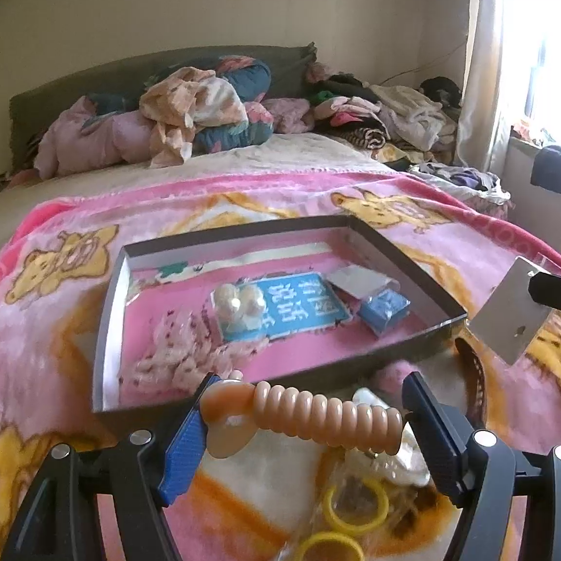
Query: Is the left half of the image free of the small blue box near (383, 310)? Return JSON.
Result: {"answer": "yes"}
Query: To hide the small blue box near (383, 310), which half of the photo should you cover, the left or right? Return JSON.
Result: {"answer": "right"}
